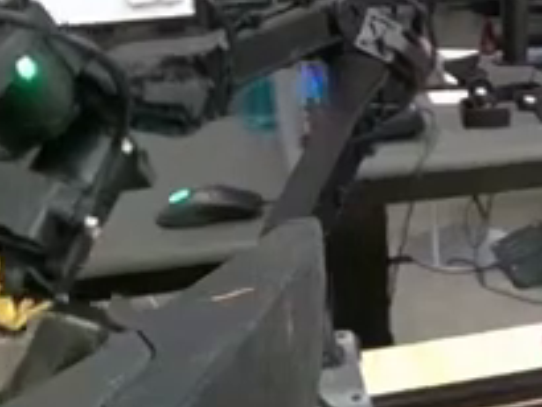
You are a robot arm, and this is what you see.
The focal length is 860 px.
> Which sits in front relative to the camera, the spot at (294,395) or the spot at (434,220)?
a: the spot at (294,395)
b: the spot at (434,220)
a
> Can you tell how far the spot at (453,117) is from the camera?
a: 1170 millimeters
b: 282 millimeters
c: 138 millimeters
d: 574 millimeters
a
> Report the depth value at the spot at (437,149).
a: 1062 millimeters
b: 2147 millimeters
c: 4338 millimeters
a
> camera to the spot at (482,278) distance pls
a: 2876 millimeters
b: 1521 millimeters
a
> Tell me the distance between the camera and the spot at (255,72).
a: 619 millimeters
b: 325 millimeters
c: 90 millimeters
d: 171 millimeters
a
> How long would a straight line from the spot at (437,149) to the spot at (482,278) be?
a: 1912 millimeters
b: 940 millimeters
a
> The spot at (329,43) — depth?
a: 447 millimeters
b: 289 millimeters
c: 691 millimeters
c
